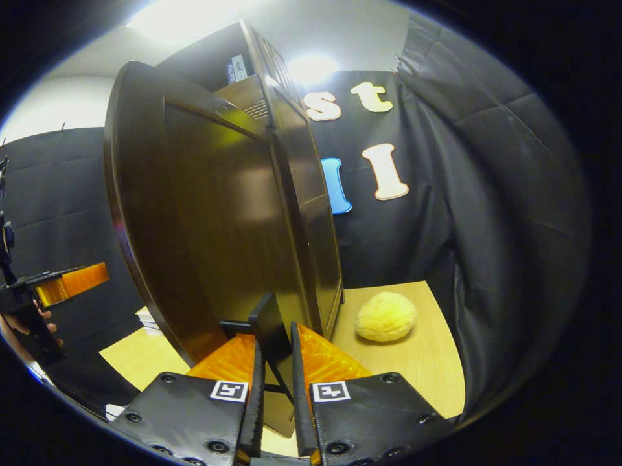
[request] Is point (338, 178) out past 40 centimetres from the camera? True or false?
[reply] true
[request] Need depth of point (335, 96) from the camera.
[reply] 92.8 centimetres
[request] Could you check if point (378, 175) is closer to the camera than 58 centimetres? True or false?
[reply] false
[request] What's the depth of point (328, 133) in this frame?
[reply] 94.1 centimetres
[request] depth of point (111, 273)
[reply] 79.1 centimetres
[request] I'd like the distance from the camera to point (409, 140).
[reply] 92.4 centimetres
[request] For this image, determine the depth of point (330, 156).
[reply] 94.8 centimetres
